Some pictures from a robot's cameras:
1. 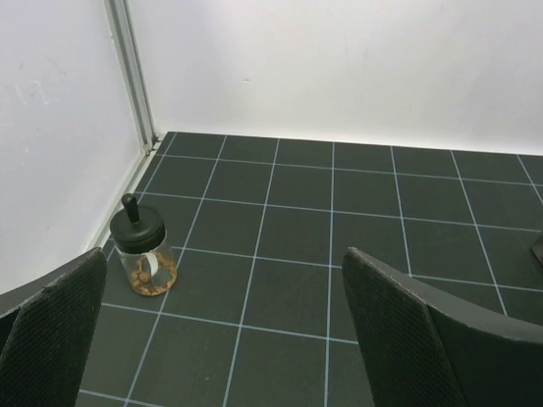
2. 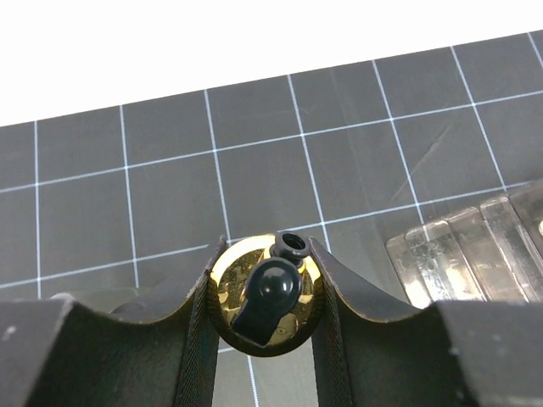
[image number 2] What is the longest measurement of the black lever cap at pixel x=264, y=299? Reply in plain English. I'd say 0.025 metres.
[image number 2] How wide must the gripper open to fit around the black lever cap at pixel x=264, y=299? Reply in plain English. It measures about 0.013 metres.
